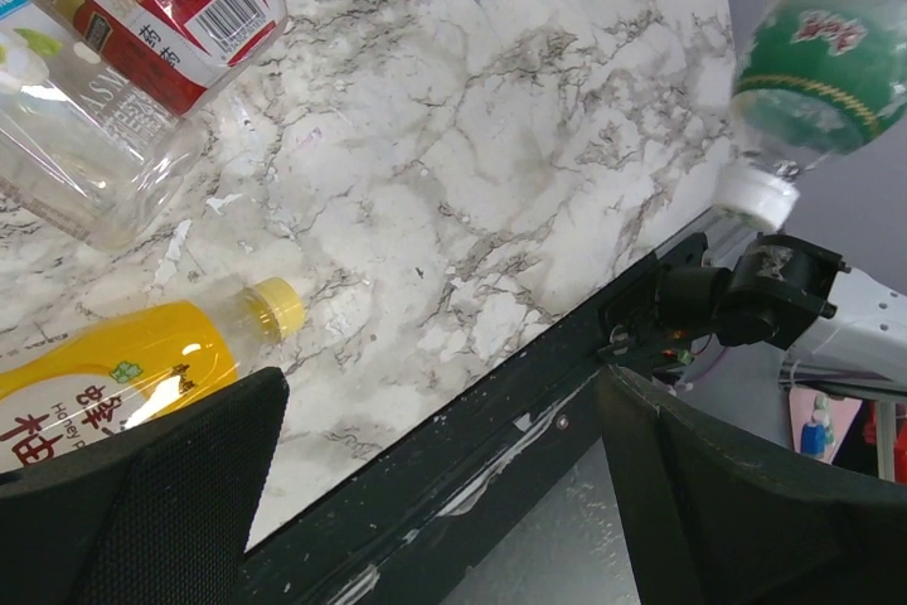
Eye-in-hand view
If the photo were flipped vertically, which side would the green bottle located at (840, 56) be on, left or right?
[A] right
[B] left
A

Which would be the incorrect pick if the instruction was 'take the one on the right in this view', the marble or the green bottle located at (840, 56)?
[A] the marble
[B] the green bottle
A

If a scanner moves across this frame right to left, which of the marble or the yellow bottle located at (22, 410) gets scanned earlier?
[A] the marble
[B] the yellow bottle
A

I want a half-size crop that includes the yellow bottle located at (22, 410). Which half do I discard, right or left?
[A] right
[B] left
A

If the marble gets picked up only if it is not farther from the camera than the yellow bottle located at (22, 410), does the marble get picked up?
[A] no
[B] yes
A

Which of the marble or the yellow bottle located at (22, 410) leaves more empty space between itself and the top of the image?
[A] the yellow bottle
[B] the marble
A

